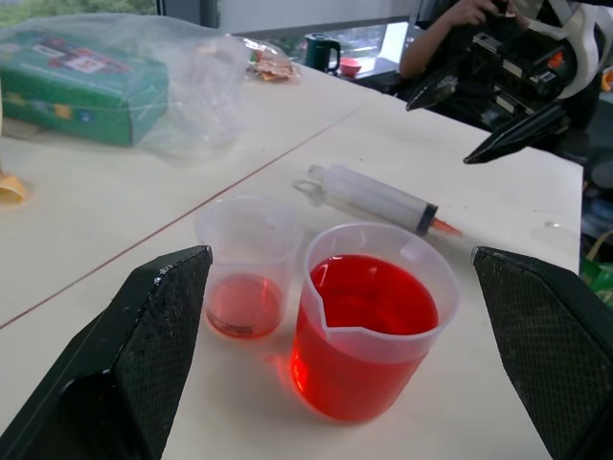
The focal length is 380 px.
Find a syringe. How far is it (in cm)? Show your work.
Location: (375, 195)
Opposite edges: (308, 169), (461, 234)
Size in the image = √((461 − 308)² + (234 − 169)²) = 166 px
True size ≈ 19.4 cm
Distance = focal length × true size / size in the image = 380 × 19.4 / 166 = 44.4 cm
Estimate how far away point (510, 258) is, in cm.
8.6
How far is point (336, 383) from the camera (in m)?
0.216
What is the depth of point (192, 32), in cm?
50.7
